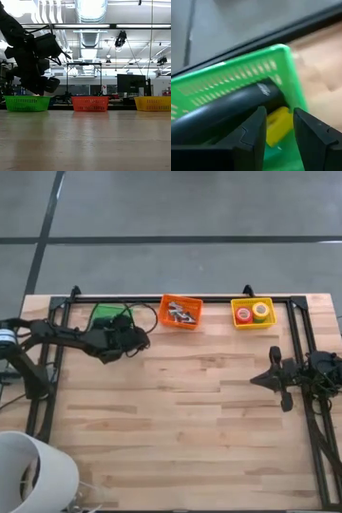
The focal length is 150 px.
### Alignment to the green basket at (x=265, y=63), two components please: lateral and vertical.
Left by 11 mm, then up by 24 mm.

### remaining gripper advance to the green basket at (x=265, y=63)?
60 mm.

### Which way and how far, on each of its three axes, should the hand travel to reach the stapler at (x=222, y=114)?
Left by 47 mm, then down by 13 mm, then forward by 21 mm.

